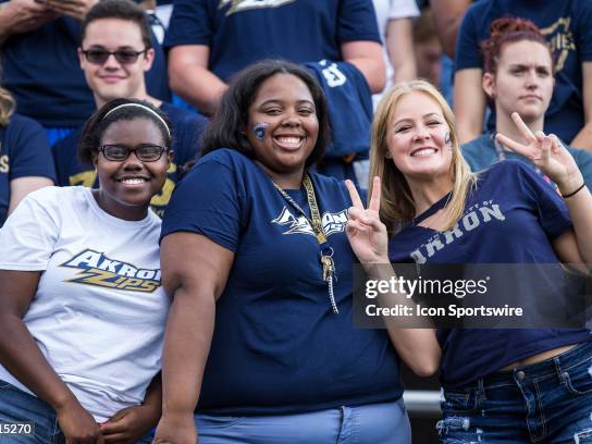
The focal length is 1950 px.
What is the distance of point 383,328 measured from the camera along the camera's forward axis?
672 centimetres

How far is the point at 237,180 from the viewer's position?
6.62 meters

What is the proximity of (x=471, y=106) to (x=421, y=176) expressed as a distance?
8.78 ft

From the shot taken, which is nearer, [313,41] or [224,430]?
[224,430]

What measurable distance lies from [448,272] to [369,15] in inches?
135

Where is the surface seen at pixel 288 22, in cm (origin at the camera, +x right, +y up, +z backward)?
(-3, 98, -962)

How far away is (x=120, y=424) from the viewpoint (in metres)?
6.43

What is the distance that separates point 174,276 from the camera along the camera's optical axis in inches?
248

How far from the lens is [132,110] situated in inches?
283

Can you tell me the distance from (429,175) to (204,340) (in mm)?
1282

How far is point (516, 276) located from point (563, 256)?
0.29 metres

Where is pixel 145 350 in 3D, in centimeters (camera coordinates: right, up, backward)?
(-51, -44, -662)

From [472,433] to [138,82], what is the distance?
9.94 feet

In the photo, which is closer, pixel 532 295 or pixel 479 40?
pixel 532 295

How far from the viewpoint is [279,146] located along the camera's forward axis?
6.95 m

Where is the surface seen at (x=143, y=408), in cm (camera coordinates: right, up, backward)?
(-51, -63, -656)

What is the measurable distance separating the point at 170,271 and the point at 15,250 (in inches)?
22.0

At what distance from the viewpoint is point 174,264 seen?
6.30m

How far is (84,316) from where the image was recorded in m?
6.53

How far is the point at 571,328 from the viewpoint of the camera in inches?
253

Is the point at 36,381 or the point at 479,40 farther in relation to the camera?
the point at 479,40
